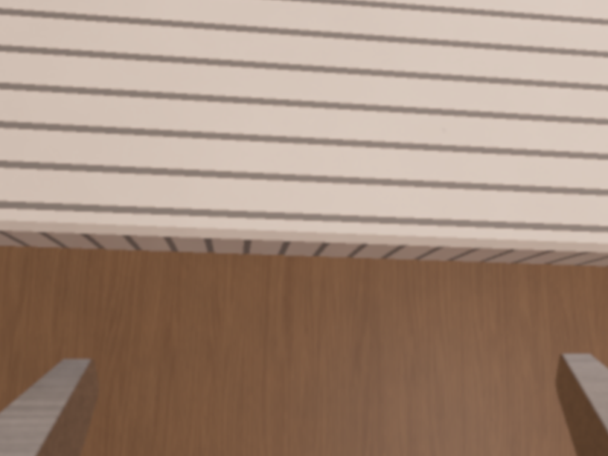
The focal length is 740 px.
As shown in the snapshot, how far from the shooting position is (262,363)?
980mm

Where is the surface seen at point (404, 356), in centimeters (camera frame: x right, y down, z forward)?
(13.6, 17.1, 99.8)

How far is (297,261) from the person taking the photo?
3.300 ft

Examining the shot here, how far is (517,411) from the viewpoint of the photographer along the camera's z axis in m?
1.000

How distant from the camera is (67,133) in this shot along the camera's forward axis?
0.171m

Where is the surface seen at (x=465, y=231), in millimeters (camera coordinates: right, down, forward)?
(39, 1, 176)

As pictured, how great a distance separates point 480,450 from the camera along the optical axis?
0.987 m

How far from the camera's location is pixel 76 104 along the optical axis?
0.173 meters

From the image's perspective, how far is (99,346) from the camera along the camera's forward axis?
965 millimetres

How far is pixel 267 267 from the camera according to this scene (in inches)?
39.40

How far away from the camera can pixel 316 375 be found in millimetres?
984
